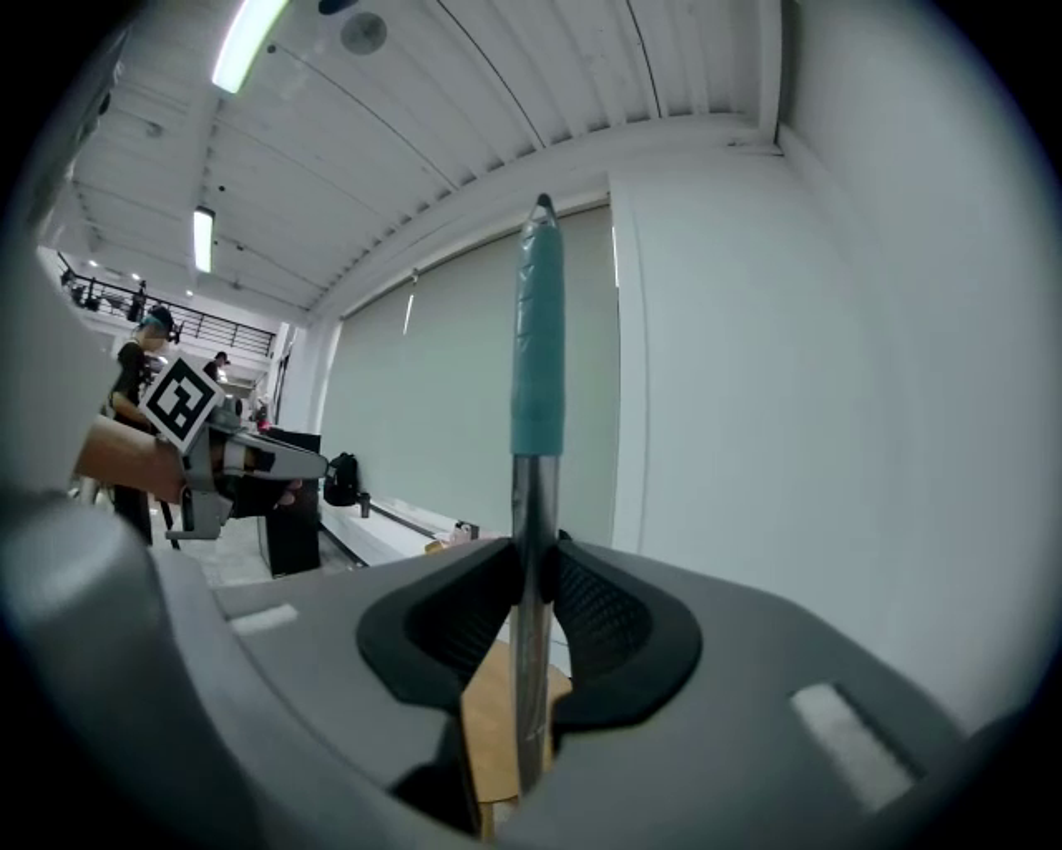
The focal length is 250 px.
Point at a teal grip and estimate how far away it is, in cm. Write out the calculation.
Pixel: (540, 281)
Edge pixels: (515, 325), (563, 325)
Size in pixels = 563 - 515 = 48 px
Actual size ≈ 1.9 cm
Depth = focal length × actual size / size in pixels = 250 × 1.9 / 48 = 9.9 cm
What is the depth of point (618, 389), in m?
1.085
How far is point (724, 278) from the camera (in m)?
0.721
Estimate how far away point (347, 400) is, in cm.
225.7
